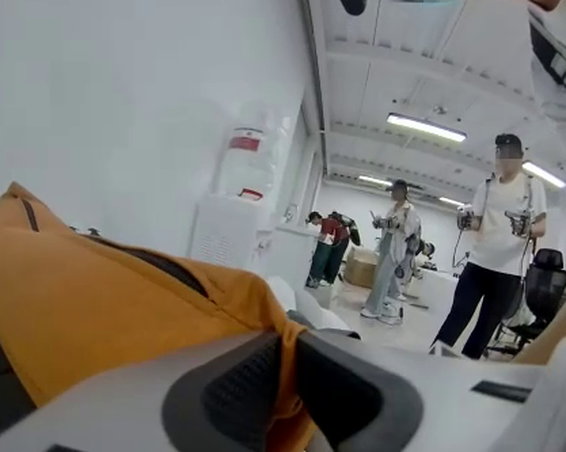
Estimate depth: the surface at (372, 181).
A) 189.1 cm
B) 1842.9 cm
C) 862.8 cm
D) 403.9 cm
D
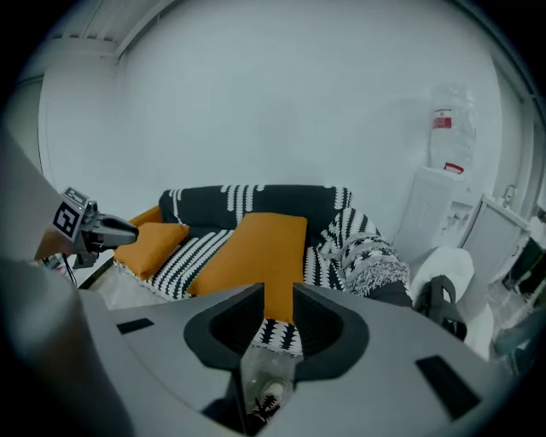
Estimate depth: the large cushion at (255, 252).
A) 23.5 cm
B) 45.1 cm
B
